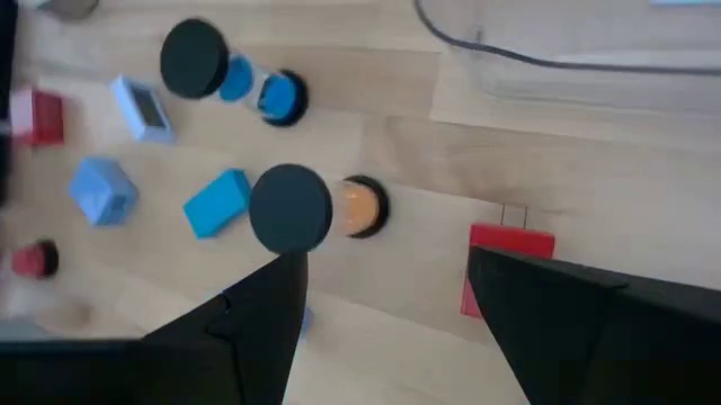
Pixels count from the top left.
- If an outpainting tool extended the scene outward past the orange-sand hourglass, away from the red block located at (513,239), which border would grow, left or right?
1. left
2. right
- 1. left
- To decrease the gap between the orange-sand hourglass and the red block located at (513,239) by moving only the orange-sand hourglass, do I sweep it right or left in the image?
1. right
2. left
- 1. right
